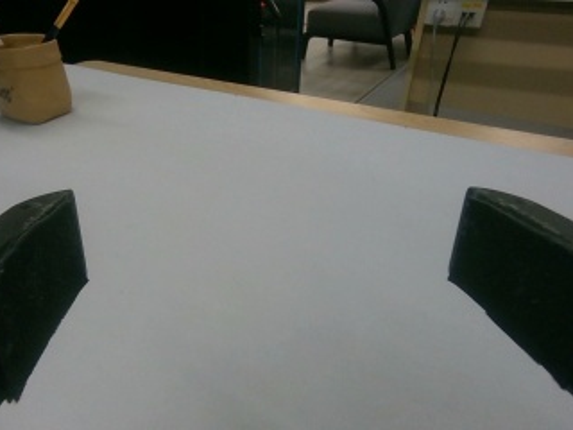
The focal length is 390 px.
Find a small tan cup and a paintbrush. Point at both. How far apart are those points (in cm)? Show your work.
Small tan cup: at (27, 81), depth ≈ 39.0 cm
Paintbrush: at (51, 34), depth ≈ 39.9 cm
Difference in the image plane ≈ 5.5 cm
Depth difference = 39.9 − 39.0 = 0.9 cm
Straight-line distance = √(difference in the image plane² + depth difference²) = √(5.5² + 0.9²) = 5.6 cm
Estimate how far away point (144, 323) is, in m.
0.193
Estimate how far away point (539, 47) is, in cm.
119.3
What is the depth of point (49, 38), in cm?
39.9
